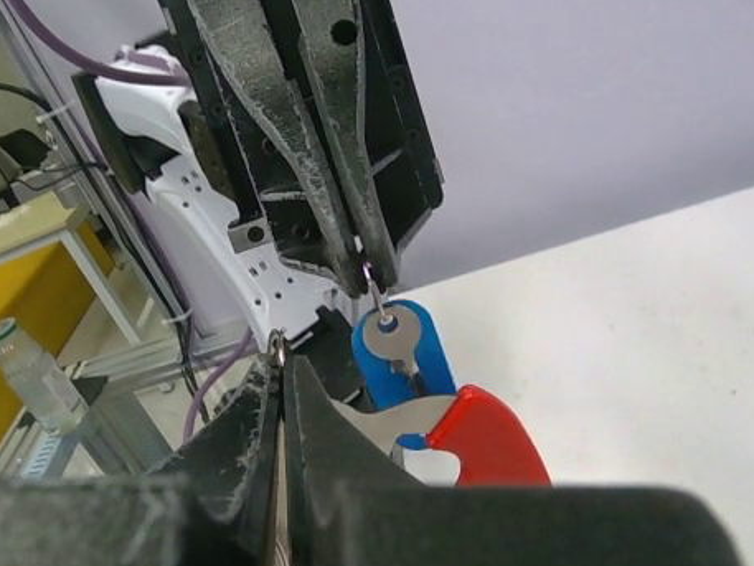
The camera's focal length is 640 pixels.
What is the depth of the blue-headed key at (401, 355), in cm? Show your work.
Real size ≈ 2.1 cm
Opposite edges: (360, 369), (439, 343)
Apparent size = √((439 − 360)² + (369 − 343)²) = 83 px
Distance from the camera = focal length × real size / apparent size = 640 × 2.1 / 83 = 16.2 cm
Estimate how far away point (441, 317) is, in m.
0.74
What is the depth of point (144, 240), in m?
0.85
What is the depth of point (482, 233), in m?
0.83
